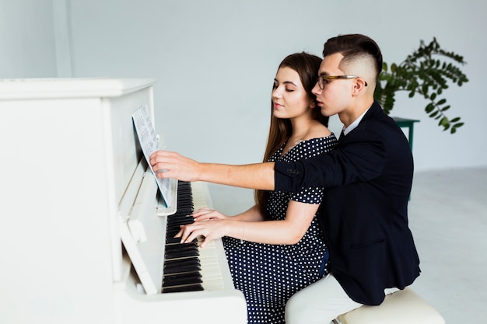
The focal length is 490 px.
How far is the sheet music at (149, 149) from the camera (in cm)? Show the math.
Edge pixels: (137, 109), (171, 207)
Real size ≈ 32.1 cm
Apparent size = sqrt((171 - 137)^2 + (207 - 109)^2) = 104 px
Distance from the camera = focal length * real size / apparent size = 490 * 32.1 / 104 = 151.2 cm
